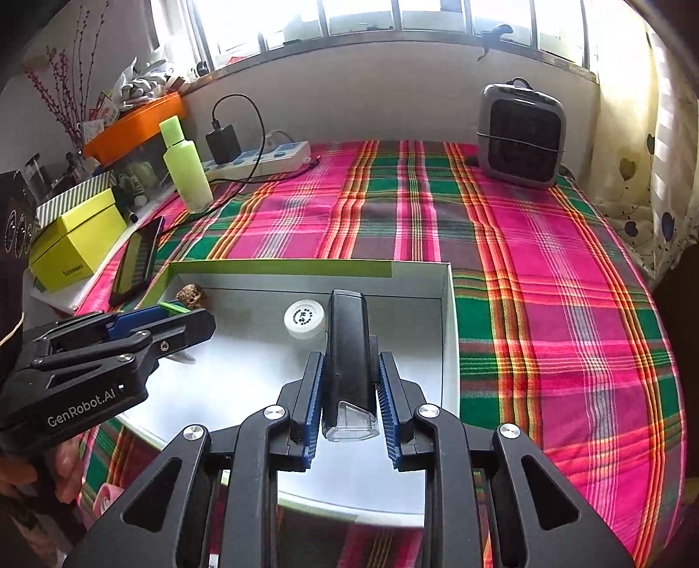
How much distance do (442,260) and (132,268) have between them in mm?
369

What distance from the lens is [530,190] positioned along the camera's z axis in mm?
276

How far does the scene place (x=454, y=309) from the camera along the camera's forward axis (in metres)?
0.137

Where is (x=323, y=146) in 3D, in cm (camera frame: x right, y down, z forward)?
(-4.5, -27.2, 44.3)

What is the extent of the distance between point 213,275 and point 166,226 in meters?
0.233

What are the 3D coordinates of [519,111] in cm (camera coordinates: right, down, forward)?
(20.1, -21.3, 21.1)

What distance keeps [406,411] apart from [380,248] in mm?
173

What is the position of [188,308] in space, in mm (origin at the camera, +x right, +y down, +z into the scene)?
(-130, 12, 192)

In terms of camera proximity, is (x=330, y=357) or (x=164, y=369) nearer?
(x=330, y=357)

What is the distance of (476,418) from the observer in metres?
0.129

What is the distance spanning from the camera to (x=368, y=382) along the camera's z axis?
0.331ft

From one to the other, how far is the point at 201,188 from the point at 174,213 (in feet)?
0.303

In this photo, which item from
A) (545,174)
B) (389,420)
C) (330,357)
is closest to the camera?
(389,420)

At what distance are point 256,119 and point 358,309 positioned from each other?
1.887 ft

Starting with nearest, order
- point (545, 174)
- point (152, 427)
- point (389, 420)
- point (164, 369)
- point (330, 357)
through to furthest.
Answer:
point (389, 420)
point (330, 357)
point (152, 427)
point (164, 369)
point (545, 174)

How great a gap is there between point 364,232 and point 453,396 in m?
0.176

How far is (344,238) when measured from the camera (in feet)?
0.811

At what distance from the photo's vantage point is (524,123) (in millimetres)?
219

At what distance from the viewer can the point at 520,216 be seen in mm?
241

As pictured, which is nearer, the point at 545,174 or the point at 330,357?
the point at 330,357

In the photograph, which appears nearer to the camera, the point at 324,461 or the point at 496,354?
the point at 324,461

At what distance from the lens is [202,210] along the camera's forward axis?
34.9 centimetres

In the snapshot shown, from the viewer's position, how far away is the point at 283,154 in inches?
14.58
